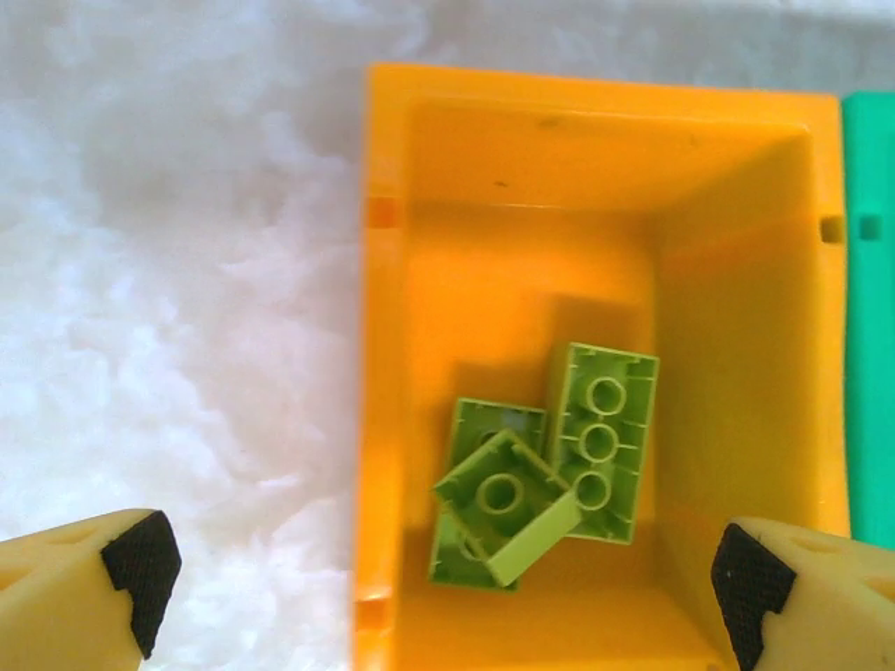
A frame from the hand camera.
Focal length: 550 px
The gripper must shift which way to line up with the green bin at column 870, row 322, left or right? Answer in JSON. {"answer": "right"}
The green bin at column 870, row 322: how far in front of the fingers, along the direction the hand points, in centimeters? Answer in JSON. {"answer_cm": 5.7}
